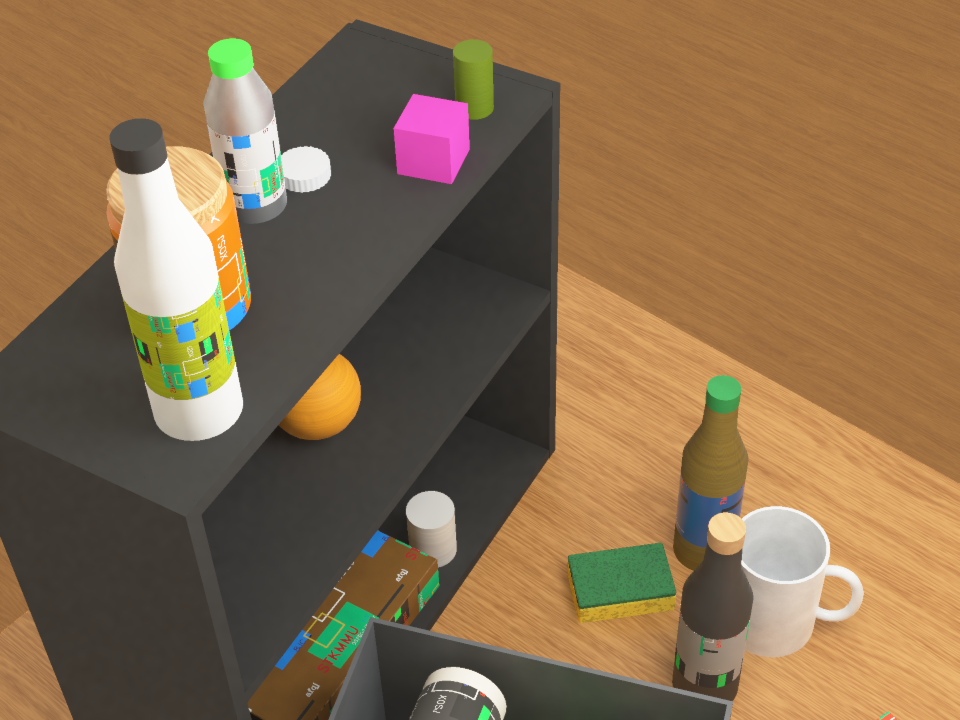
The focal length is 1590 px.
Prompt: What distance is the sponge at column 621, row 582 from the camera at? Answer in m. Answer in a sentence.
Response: The depth of the sponge at column 621, row 582 is 1.49 meters.

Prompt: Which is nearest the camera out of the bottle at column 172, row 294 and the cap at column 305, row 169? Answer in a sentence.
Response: Of the cap at column 305, row 169 and the bottle at column 172, row 294, the one nearer the lens is the bottle.

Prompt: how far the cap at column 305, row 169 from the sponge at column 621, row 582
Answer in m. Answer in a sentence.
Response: The distance separating the cap at column 305, row 169 and the sponge at column 621, row 582 is roughly 0.52 meters.

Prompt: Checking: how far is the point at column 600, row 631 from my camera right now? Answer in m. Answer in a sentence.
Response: The distance from the camera to the point at column 600, row 631 comes out to 1.49 meters.

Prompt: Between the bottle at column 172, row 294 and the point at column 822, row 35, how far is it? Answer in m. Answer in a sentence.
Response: The actual distance between the point at column 822, row 35 and the bottle at column 172, row 294 is close to 2.72 meters.

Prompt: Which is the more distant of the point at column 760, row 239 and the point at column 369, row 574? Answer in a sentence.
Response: Seen from the camera, of the point at column 760, row 239 and the point at column 369, row 574 the further one is the point at column 760, row 239.

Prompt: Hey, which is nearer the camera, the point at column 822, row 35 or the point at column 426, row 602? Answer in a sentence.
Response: Of the point at column 822, row 35 and the point at column 426, row 602, the camera is closer to the point at column 426, row 602.

